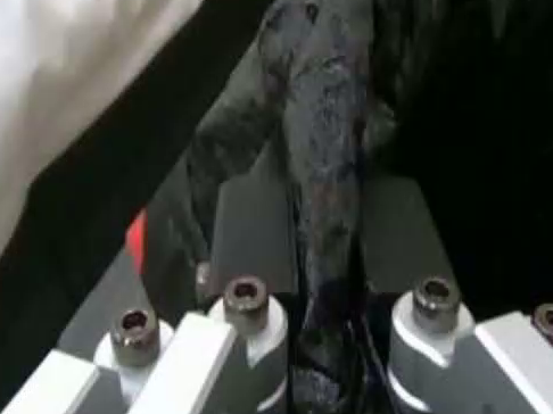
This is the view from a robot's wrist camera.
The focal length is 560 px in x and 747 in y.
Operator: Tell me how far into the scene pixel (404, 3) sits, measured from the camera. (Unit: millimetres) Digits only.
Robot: 150
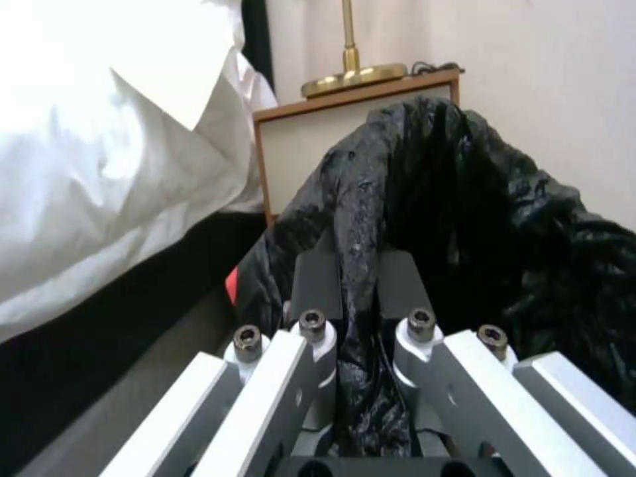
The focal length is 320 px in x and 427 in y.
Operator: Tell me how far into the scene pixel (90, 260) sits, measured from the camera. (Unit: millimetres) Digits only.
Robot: 366
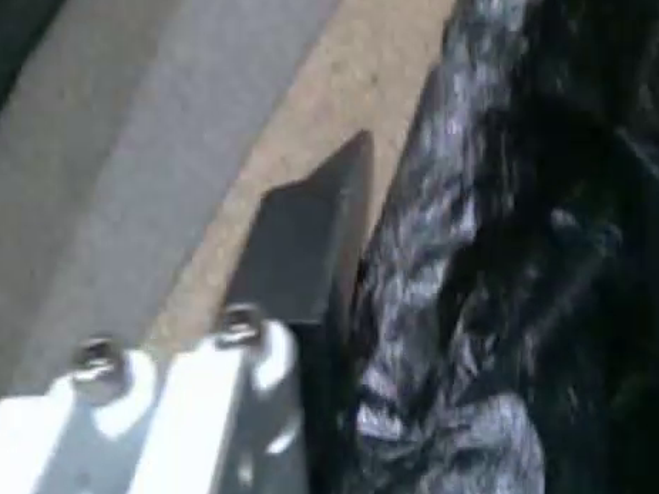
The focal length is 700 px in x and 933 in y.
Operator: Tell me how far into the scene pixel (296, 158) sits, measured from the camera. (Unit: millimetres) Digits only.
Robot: 424
